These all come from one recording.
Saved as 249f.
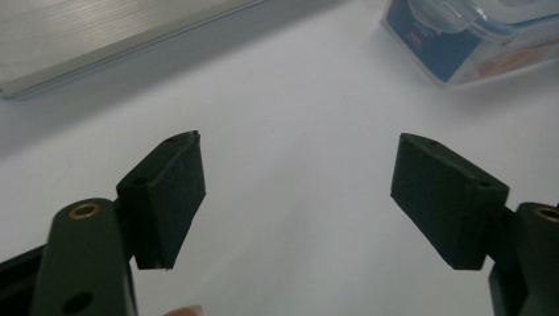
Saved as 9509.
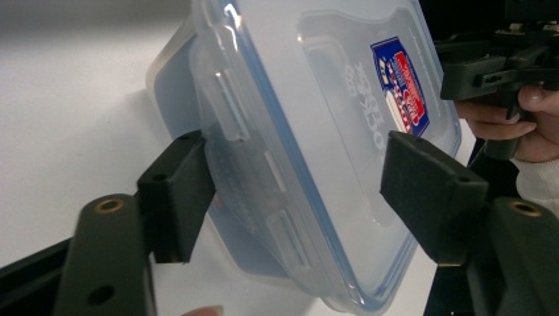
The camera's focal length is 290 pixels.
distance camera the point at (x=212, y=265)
13.1 centimeters
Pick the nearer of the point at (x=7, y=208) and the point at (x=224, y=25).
the point at (x=224, y=25)
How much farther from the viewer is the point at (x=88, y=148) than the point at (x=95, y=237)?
5.8 centimeters
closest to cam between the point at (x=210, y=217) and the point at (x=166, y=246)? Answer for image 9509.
the point at (x=166, y=246)
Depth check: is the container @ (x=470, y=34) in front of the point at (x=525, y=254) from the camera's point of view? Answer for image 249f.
no
